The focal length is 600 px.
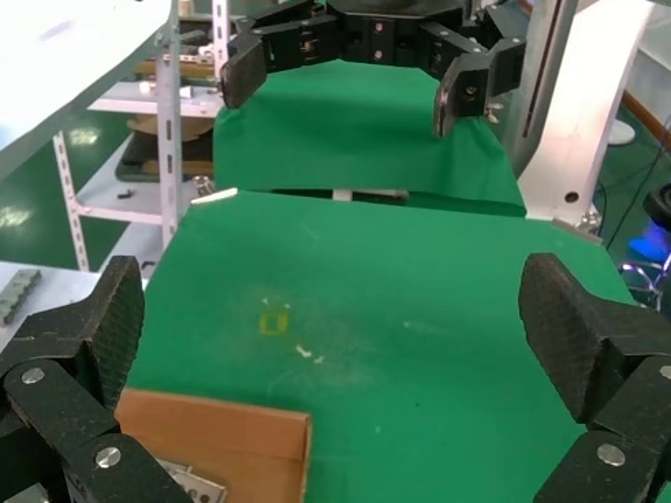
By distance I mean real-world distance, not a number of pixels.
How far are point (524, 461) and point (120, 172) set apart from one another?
1664 mm

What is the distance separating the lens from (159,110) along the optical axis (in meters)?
0.768

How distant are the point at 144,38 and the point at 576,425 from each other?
0.579 metres

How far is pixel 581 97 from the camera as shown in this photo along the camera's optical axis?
180.4 cm

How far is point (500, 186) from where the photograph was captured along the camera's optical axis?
1390 mm

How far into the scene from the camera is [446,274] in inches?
31.04

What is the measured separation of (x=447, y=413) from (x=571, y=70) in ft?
4.837

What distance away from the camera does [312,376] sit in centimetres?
61.8

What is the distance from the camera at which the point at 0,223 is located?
2305 millimetres

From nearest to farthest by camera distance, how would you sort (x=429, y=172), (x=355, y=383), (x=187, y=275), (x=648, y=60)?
1. (x=355, y=383)
2. (x=187, y=275)
3. (x=429, y=172)
4. (x=648, y=60)

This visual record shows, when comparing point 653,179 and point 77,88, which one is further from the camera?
point 653,179

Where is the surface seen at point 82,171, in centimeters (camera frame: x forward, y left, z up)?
(259.2, 114.4, 36.1)

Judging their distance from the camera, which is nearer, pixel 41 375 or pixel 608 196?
pixel 41 375

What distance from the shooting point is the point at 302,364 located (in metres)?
0.631

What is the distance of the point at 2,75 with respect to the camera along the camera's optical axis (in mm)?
473

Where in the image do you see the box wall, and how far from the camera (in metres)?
(212, 439), 0.526 metres

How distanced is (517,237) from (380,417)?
407 mm

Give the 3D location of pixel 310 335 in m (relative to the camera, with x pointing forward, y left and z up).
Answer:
(0.669, 0.029, -0.094)
